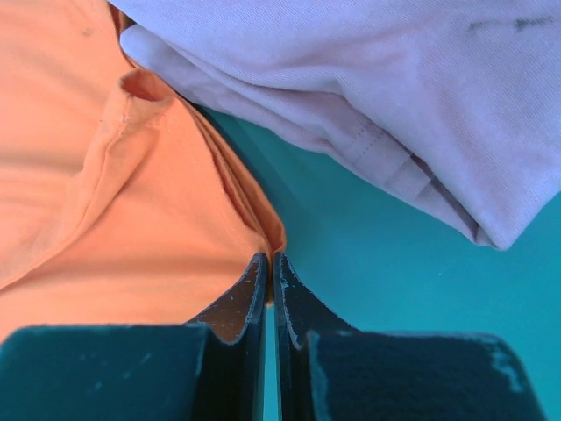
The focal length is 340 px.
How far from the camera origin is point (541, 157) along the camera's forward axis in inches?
4.55

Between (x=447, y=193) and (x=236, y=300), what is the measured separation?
97 millimetres

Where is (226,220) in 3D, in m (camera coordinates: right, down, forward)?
(-0.028, 0.004, 0.177)

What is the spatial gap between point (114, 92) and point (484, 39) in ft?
0.540

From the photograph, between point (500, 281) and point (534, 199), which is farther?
point (500, 281)

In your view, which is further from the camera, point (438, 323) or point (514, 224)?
point (438, 323)

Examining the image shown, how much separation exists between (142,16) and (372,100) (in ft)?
0.365

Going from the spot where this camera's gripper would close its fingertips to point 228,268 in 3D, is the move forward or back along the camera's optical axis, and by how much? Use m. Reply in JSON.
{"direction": "forward", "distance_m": 0.033}

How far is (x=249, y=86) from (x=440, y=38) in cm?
7.7

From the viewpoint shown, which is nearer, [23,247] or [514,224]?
[514,224]

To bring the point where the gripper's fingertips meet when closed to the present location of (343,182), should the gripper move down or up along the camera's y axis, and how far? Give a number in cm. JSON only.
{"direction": "up", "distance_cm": 3.5}

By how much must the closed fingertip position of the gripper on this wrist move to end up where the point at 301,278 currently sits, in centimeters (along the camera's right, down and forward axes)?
(1.5, 1.4, 2.9)

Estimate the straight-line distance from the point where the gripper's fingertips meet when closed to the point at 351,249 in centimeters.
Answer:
4.3

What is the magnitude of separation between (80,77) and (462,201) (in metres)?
0.209

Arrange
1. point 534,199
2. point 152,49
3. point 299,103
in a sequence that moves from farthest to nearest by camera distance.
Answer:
point 152,49 > point 299,103 > point 534,199

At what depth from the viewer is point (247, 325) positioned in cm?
7.5

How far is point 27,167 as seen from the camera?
223 mm

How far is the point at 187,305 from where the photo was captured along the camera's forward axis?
0.198 meters

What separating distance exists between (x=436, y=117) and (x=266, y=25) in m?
0.076

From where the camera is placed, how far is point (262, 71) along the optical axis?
0.472 feet

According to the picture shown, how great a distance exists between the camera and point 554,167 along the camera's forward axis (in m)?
0.115

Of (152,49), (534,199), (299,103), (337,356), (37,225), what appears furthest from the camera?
(37,225)

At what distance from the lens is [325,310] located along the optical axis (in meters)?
0.087

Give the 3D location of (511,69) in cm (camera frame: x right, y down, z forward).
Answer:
(8.0, -5.0, 11.7)

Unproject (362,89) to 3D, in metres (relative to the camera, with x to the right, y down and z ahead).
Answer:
(0.030, -0.045, 0.124)

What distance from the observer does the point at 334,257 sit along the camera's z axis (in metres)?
0.171

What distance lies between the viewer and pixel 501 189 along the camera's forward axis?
0.117 metres
